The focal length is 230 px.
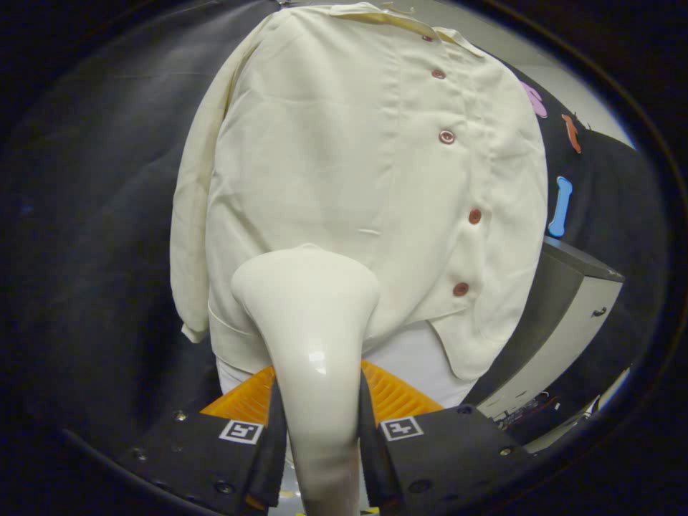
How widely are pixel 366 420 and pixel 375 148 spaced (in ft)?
0.612

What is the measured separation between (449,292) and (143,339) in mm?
443

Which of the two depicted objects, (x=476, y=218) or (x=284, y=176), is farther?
(x=476, y=218)

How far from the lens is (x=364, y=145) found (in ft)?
0.493

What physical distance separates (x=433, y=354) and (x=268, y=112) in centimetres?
29.0

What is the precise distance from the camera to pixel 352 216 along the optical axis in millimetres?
164

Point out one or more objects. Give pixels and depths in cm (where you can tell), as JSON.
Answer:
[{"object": "shirt", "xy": [363, 179], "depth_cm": 15.8}, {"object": "garment steamer", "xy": [309, 322]}]

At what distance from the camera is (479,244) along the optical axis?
178 mm

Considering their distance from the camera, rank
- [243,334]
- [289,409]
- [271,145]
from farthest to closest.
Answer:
1. [243,334]
2. [271,145]
3. [289,409]

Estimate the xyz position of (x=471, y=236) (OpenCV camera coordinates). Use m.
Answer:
(0.110, -0.021, 0.177)

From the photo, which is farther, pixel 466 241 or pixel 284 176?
pixel 466 241

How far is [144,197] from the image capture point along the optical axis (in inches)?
8.94

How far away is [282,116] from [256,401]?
0.205m

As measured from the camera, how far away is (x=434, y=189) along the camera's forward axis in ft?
0.537

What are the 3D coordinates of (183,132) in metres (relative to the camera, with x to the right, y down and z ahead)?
(-0.247, -0.233, 0.244)

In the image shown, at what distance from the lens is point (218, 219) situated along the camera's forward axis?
5.93 inches

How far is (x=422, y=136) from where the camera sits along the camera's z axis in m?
0.153

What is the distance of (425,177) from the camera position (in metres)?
0.161
